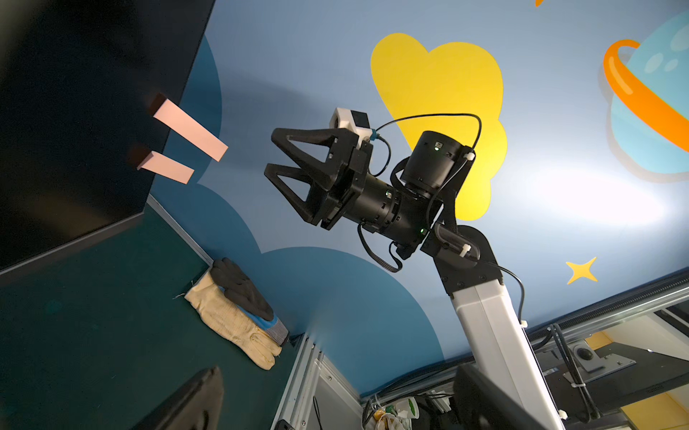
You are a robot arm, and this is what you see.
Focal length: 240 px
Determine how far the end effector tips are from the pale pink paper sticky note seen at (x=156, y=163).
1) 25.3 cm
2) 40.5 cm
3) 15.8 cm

1)

